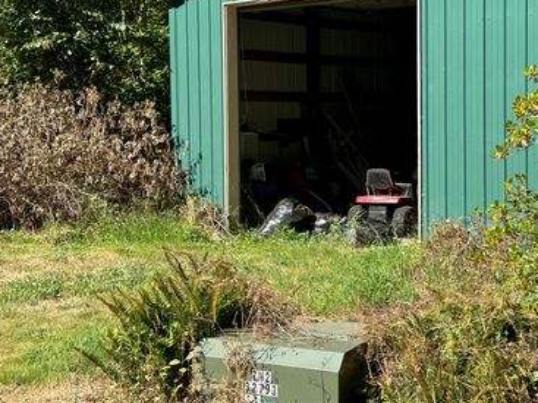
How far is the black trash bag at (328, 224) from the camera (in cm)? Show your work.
Endpoints: (314, 223), (340, 223)
Physical span: about 30.7 cm
Span in pixels = 340 - 314 = 26 px
Focal length: about 870 px
Distance = focal length * physical span / span in pixels = 870 * 30.7 / 26 = 1027.3 cm
